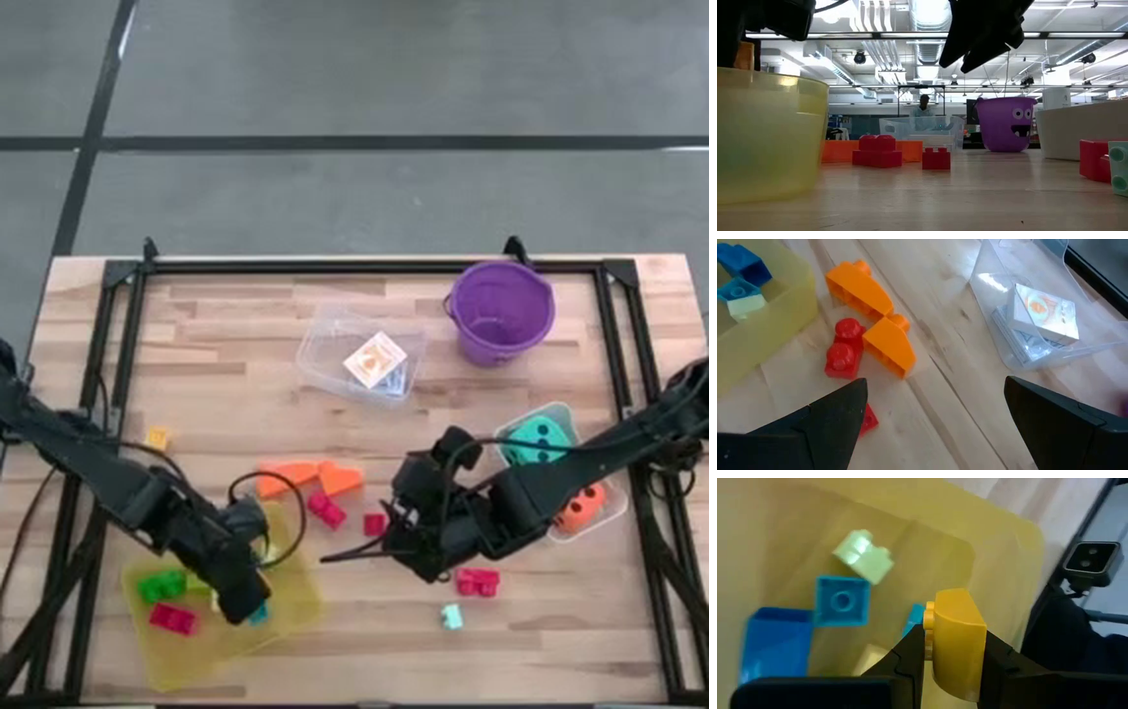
Checking the card pack at 1043,312 against the red brick at 844,349, the farther from the camera turns out to be the card pack.
From the viewpoint, pixel 1018,269 is farther than pixel 765,427 by approximately 13 inches.
Looking at pixel 1086,296 and pixel 767,297, the one further back is pixel 1086,296.
The estimated depth of pixel 868,333 from the camera is 9 inches.
